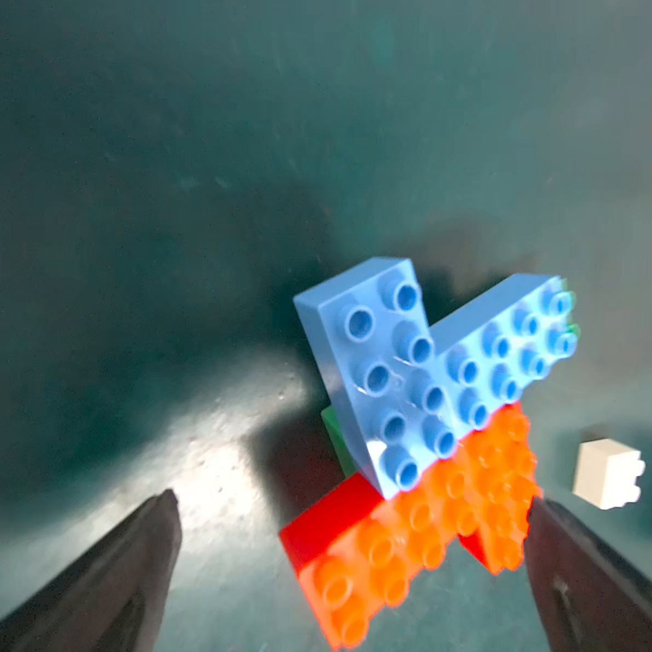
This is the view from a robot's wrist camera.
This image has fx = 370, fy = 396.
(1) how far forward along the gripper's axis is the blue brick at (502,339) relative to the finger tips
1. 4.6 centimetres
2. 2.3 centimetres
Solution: 1
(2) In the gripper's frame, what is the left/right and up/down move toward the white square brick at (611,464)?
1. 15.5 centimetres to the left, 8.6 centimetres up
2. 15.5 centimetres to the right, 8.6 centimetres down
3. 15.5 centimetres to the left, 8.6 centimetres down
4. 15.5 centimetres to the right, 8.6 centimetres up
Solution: 2
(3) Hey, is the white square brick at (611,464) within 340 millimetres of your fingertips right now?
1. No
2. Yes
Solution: 2
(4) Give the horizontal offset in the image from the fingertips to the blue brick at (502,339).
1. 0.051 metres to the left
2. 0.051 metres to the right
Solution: 2
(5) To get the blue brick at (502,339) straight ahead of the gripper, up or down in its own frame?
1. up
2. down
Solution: 1
